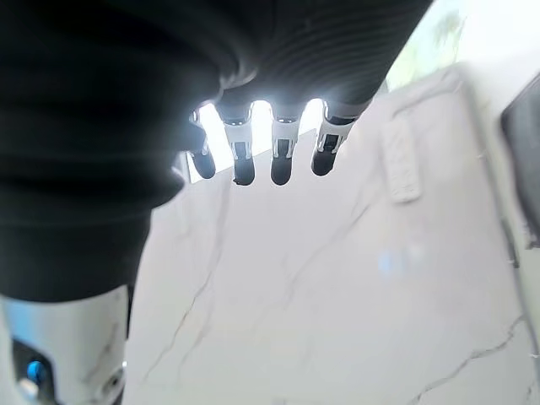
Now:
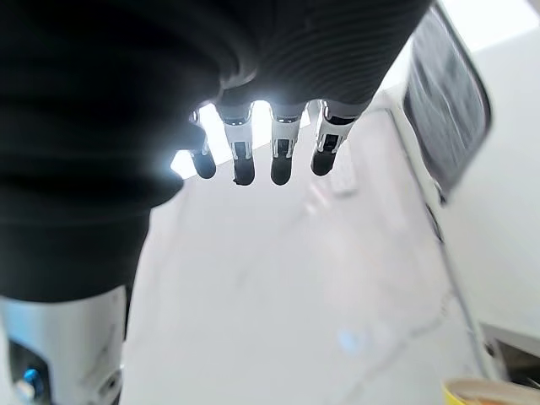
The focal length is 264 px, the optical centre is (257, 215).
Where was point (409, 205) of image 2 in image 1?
[482, 218]
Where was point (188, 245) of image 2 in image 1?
[230, 246]
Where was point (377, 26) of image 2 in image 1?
on the gripper
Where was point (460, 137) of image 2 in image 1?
out of view
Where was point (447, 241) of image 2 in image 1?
[531, 283]
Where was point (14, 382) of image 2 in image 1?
on the gripper
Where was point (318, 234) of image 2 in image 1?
[370, 244]
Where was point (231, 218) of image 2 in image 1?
[272, 220]
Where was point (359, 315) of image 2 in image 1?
[416, 331]
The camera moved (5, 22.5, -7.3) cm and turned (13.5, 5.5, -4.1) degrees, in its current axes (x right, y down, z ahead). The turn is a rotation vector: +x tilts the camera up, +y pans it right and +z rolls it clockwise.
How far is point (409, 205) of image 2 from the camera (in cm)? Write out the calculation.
Same point in image 1: (482, 218)
Lens distortion: small
Corrected for the turn = (482, 218) rotated by (-13.5, -5.5, 4.1) degrees = (446, 294)
Disparity in y = 294 - 205 = 89 px
Pixels from centre = 294 - 215 = 79 px
Depth = (focal length * move down - pixels from centre * move ahead) / disparity = (264 * 22.5 - 79 * (-7.3)) / 89 = (5940 - (-576.7)) / 89 = 6516.7 / 89 = 73.2 cm
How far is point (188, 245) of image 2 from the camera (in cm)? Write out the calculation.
Same point in image 1: (230, 246)
Lens distortion: small
Corrected for the turn = (230, 246) rotated by (-13.5, -5.5, 4.1) degrees = (197, 310)
Disparity in y = 310 - 245 = 65 px
Pixels from centre = 310 - 215 = 95 px
Depth = (focal length * move down - pixels from centre * move ahead) / disparity = (264 * 22.5 - 95 * (-7.3)) / 65 = (5940 - (-693.5)) / 65 = 6633.5 / 65 = 102.1 cm
